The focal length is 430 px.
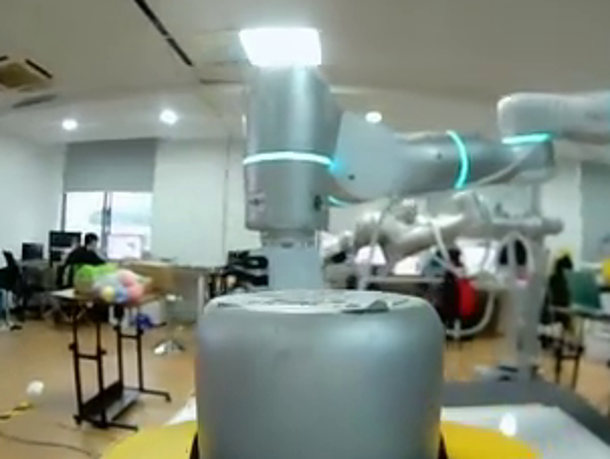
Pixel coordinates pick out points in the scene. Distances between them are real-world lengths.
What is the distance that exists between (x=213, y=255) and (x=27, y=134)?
3.003 meters

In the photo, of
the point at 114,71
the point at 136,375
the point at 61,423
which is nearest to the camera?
the point at 61,423

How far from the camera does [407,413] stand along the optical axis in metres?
0.070

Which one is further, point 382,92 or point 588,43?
point 382,92

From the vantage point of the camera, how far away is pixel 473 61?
125.86 inches

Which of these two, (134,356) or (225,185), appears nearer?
(134,356)

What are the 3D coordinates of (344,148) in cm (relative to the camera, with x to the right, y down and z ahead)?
(4.5, -9.2, 48.2)

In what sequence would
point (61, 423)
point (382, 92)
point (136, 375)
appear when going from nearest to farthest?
point (61, 423) < point (136, 375) < point (382, 92)

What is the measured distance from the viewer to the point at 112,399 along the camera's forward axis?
228.1cm

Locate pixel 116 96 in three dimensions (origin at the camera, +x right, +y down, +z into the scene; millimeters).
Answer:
(-2002, -1410, 4061)

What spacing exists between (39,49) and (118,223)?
2514mm

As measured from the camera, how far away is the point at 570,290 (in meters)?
2.241

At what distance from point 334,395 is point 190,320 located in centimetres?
496.9

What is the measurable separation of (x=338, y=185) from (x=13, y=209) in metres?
5.588

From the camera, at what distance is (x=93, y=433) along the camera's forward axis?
1896mm

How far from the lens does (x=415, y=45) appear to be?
10.068 ft

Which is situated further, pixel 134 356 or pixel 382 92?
pixel 382 92

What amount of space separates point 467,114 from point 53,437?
464.0 centimetres

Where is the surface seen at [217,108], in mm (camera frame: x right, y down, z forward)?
(-970, -1330, 4508)

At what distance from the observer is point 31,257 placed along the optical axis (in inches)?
187.00

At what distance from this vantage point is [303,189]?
442mm

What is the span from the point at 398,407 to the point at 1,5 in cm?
334.1

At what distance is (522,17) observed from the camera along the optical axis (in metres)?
2.407
